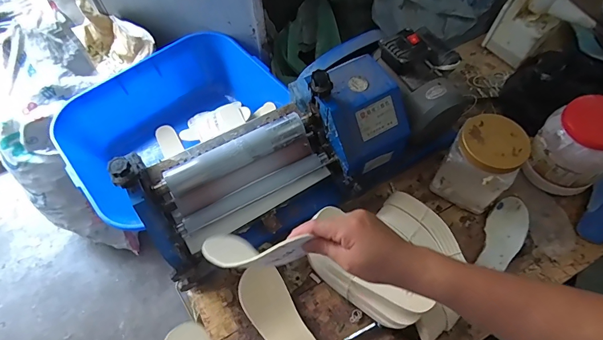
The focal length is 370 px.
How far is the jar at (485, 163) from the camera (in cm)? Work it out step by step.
Opposite edges: (508, 118), (459, 207)
True span ≈ 19.8 cm
Span in the image = sqrt((508 - 459)^2 + (207 - 118)^2) = 102 px
Distance from the camera = focal length * true span / span in the image = 370 * 19.8 / 102 = 71.8 cm
